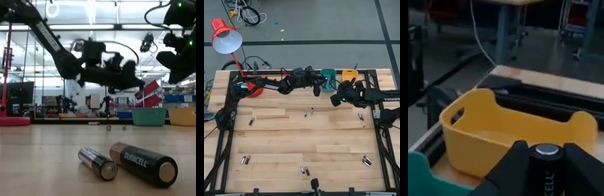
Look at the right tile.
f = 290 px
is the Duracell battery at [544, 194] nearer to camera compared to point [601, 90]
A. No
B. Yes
B.
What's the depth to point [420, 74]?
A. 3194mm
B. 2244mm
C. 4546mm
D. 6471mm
B.
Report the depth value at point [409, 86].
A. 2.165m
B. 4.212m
A.
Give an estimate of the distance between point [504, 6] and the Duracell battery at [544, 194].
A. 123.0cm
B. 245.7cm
B.
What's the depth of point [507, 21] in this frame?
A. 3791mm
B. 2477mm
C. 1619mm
B.
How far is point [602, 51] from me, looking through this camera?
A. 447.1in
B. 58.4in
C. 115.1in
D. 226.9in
C.
